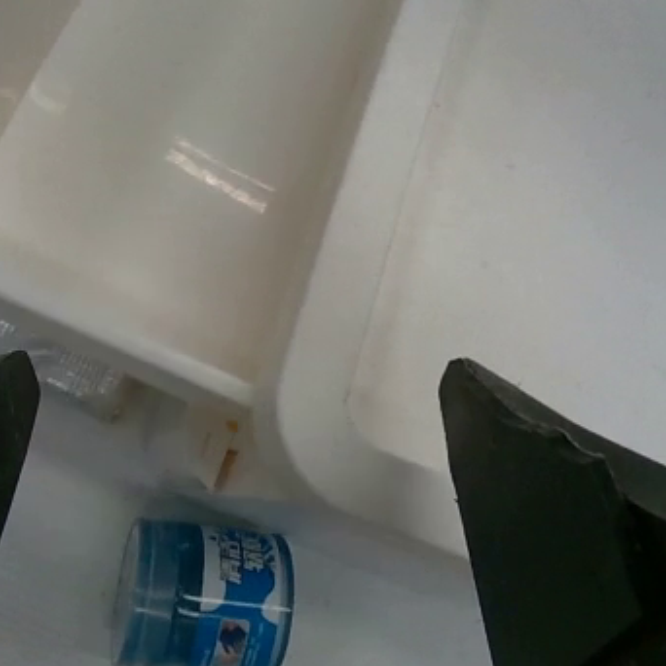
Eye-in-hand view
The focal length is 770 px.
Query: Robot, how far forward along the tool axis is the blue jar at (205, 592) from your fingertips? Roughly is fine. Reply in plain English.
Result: Along where the gripper points, the separation between its tips and the blue jar at (205, 592) is 2 cm.
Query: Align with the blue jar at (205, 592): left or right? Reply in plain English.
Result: Measured against the claw, the blue jar at (205, 592) lies left.
